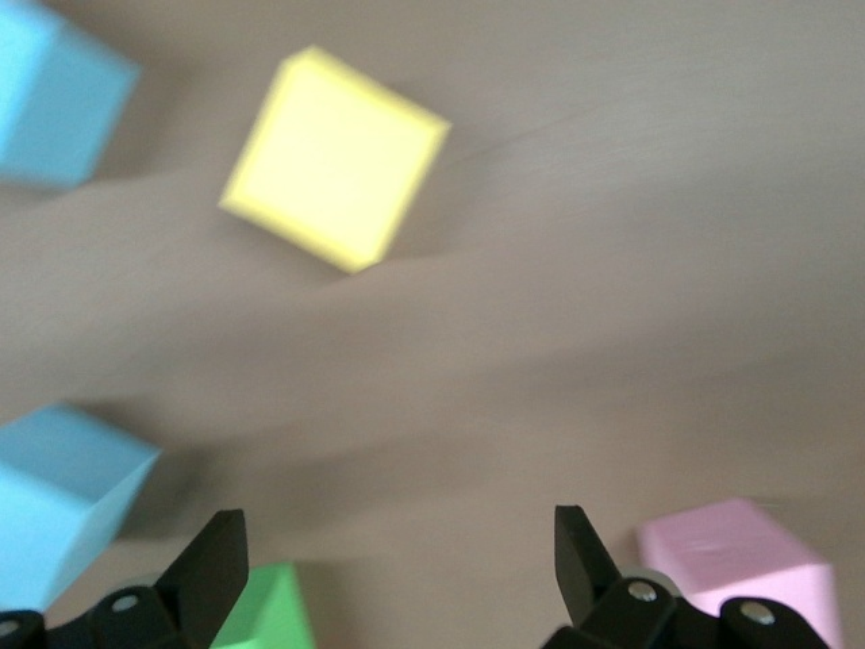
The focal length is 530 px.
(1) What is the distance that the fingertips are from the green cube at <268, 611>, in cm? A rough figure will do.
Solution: 14
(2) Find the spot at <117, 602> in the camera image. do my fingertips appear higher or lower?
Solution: higher
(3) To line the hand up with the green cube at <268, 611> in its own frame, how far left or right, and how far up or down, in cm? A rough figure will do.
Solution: left by 7; down by 9
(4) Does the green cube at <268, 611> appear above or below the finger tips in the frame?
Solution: below
